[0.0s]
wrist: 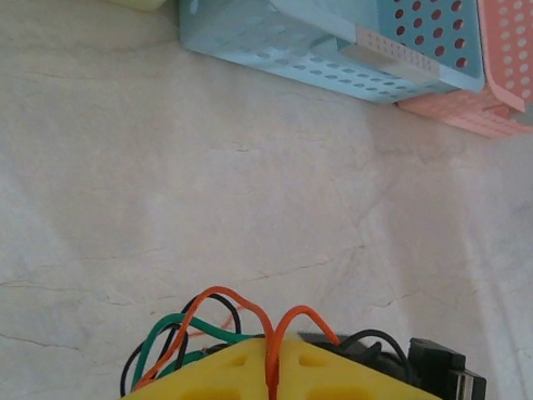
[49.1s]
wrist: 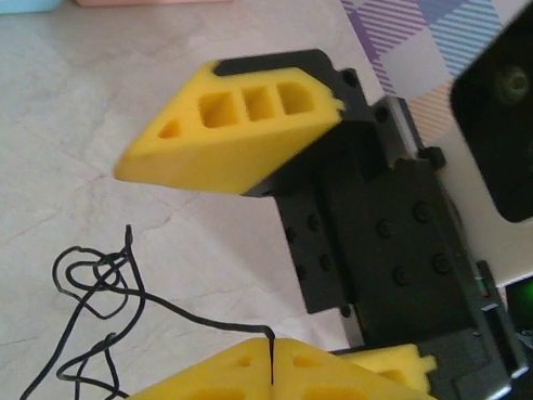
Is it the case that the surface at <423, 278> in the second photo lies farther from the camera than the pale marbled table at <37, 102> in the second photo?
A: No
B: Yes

A: No

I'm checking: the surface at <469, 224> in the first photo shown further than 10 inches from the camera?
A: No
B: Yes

B: Yes

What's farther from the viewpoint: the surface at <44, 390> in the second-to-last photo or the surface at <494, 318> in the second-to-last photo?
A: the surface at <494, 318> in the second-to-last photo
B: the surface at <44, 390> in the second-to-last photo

A: the surface at <494, 318> in the second-to-last photo

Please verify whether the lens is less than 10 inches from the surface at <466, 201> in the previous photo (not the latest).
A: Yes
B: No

B: No

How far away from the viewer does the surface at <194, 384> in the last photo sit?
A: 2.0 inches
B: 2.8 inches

B: 2.8 inches

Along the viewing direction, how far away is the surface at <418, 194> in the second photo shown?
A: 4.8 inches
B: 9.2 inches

A: 4.8 inches

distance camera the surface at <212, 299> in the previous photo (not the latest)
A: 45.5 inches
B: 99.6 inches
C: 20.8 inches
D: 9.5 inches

D: 9.5 inches

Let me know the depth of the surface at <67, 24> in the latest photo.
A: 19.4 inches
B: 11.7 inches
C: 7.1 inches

B: 11.7 inches

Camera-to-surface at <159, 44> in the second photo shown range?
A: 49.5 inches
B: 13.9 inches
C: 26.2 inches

B: 13.9 inches

